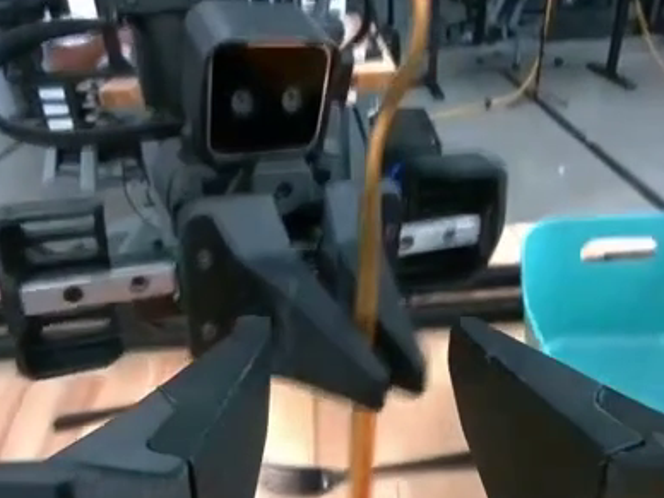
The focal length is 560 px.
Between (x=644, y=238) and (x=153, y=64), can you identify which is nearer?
(x=153, y=64)

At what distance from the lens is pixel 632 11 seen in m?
4.572

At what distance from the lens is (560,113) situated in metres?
3.722

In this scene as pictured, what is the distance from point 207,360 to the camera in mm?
85

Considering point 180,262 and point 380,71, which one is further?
point 380,71

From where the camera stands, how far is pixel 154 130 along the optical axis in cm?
21.9

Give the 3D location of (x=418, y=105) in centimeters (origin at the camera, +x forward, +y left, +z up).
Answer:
(408.1, -62.6, 104.4)

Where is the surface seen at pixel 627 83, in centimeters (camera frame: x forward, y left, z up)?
(418.1, -219.8, 123.5)

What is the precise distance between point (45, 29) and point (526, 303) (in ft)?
1.146

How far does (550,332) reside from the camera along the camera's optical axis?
0.483 m

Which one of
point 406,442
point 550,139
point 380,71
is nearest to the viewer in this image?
point 406,442

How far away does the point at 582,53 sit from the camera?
462.2cm

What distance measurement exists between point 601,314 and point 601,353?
0.034 meters

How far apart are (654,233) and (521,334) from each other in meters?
0.141

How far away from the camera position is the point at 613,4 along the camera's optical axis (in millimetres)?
4440

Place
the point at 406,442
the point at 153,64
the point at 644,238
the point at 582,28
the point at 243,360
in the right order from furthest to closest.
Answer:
the point at 582,28 > the point at 644,238 > the point at 406,442 > the point at 153,64 > the point at 243,360

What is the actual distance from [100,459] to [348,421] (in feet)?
1.307

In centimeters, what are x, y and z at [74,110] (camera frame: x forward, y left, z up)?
(153.7, 71.9, 38.6)

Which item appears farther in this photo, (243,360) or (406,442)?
(406,442)

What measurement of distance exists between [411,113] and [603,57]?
3.238 metres

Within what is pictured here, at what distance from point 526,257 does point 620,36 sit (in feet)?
15.341

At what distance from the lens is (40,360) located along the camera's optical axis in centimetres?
17.7

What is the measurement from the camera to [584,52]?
15.164 feet
